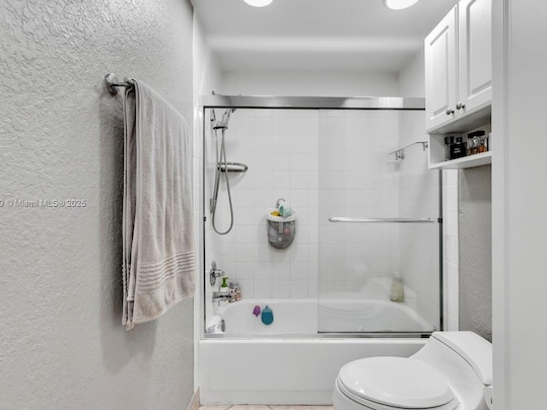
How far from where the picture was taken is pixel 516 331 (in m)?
0.67

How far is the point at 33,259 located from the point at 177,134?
0.67 metres

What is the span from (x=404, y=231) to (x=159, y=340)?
57.7 inches

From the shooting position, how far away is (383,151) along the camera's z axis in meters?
1.97

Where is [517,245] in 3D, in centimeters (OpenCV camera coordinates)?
(51, 8, 67)

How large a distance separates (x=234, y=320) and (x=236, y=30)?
2069 mm

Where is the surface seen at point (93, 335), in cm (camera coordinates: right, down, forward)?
(-47, 34, 87)

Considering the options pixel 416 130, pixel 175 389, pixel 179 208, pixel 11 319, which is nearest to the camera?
pixel 11 319

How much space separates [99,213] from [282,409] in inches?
62.1

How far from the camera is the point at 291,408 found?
186 cm

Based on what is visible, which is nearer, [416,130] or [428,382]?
[428,382]

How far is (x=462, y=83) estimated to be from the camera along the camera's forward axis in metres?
1.34

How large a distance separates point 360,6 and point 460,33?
2.24ft

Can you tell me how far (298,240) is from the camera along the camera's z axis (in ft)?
8.88

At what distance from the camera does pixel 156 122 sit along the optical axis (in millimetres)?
1036

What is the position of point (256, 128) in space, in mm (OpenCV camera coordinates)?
(-137, -619, 2635)

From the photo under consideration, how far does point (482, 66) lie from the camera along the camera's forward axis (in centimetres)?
122

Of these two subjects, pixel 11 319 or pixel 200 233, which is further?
pixel 200 233

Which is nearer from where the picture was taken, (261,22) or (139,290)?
(139,290)

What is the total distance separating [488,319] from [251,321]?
5.37 feet

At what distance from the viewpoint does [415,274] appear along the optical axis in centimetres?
198

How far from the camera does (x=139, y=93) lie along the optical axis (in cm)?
96

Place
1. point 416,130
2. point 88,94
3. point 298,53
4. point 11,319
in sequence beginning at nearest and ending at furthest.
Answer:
point 11,319 < point 88,94 < point 416,130 < point 298,53
